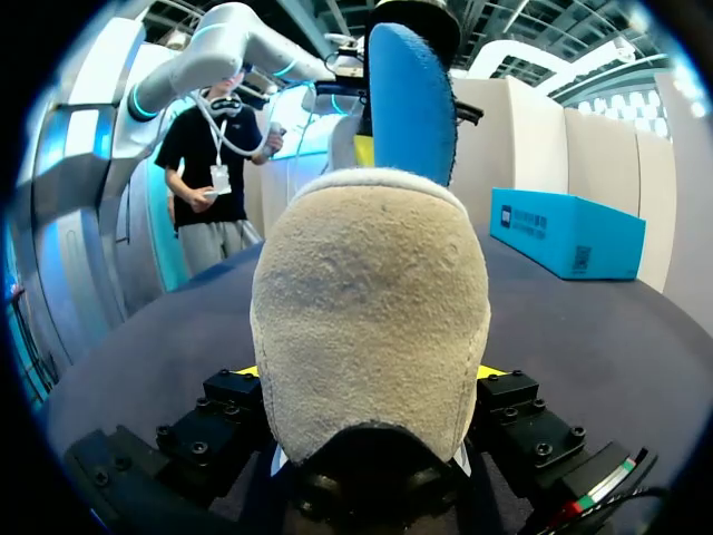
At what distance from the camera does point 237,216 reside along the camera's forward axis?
2.899 ft

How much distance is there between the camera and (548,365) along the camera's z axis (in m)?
0.14

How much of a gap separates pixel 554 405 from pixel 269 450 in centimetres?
16.6

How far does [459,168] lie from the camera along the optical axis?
1.62 m

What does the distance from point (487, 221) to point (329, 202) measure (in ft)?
6.13

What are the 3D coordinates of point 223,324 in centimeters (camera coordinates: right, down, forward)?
(-15.4, 5.2, 20.3)

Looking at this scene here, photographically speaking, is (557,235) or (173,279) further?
(173,279)

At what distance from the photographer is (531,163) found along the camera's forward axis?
1.28 m

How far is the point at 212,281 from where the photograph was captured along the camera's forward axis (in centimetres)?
31.5

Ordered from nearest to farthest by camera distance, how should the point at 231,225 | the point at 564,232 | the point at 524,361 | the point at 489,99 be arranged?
1. the point at 524,361
2. the point at 564,232
3. the point at 231,225
4. the point at 489,99

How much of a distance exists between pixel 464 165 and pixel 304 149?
48.98 inches

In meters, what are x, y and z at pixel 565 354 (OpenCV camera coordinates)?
(0.169, 0.070, 0.144)

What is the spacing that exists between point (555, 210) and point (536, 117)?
168.3cm

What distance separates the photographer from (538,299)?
0.24 metres

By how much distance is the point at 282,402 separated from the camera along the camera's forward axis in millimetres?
55

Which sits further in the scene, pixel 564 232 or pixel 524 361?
pixel 564 232

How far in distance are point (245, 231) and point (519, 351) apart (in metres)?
1.06

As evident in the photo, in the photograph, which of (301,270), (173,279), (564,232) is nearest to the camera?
(301,270)

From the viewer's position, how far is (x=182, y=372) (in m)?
0.13

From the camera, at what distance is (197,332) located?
0.608 ft

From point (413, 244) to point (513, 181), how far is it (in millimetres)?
1789

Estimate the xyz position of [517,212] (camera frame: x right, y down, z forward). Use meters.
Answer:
(0.335, -0.143, 0.452)

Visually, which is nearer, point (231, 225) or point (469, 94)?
point (231, 225)
